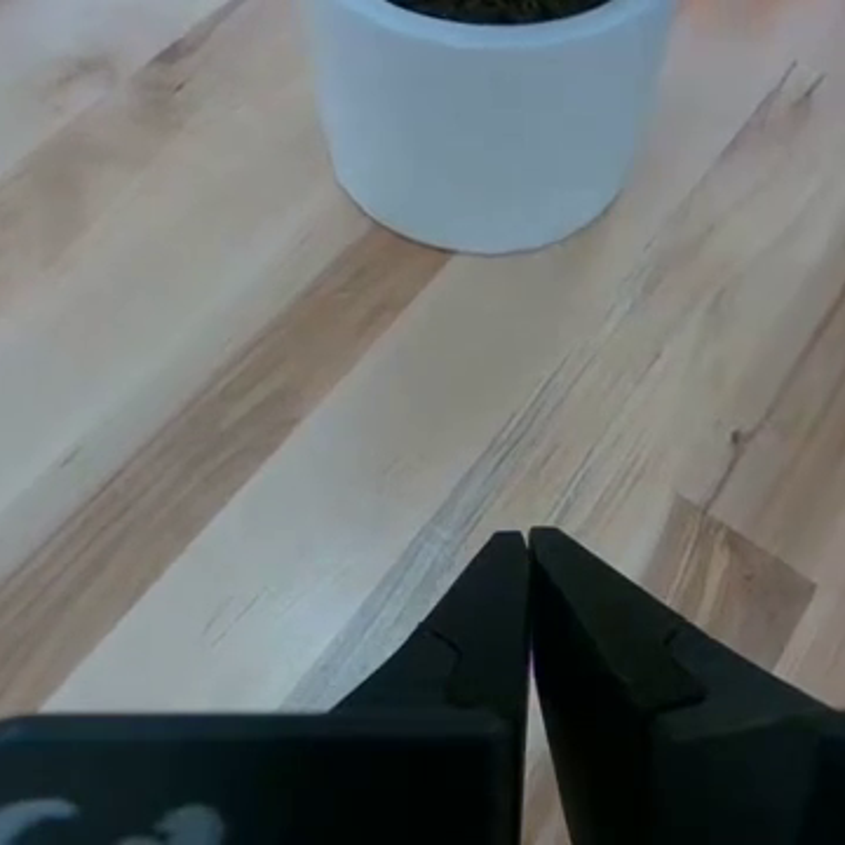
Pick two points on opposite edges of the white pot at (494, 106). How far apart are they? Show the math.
Actual size ≈ 8.8 cm
Edge pixels: (322, 126), (639, 126)
Apparent size = 639 − 322 = 317 px
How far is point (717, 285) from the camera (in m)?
0.222
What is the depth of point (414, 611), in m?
0.182
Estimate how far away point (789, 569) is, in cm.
18.8
